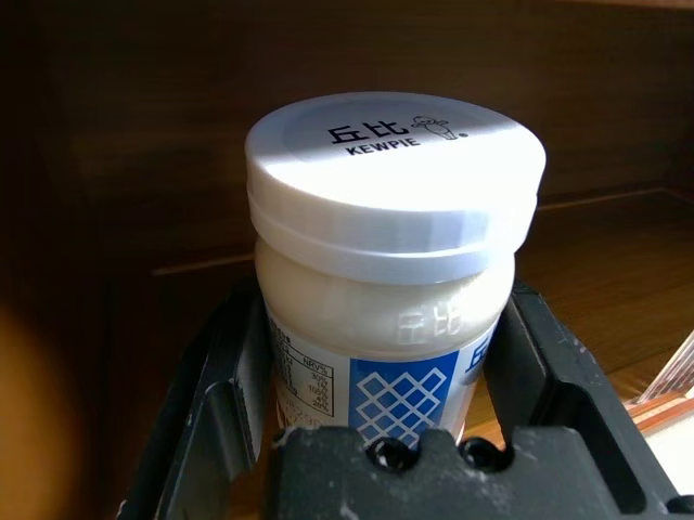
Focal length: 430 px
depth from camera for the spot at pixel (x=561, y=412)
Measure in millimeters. It's 69mm away.
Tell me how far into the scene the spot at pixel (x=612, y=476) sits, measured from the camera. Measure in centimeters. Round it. 6cm or so.
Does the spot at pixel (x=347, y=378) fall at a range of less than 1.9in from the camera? no
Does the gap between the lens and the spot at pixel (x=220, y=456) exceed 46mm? yes
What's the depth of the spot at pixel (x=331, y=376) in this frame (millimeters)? The camera is 75mm from the spot at pixel (x=331, y=376).
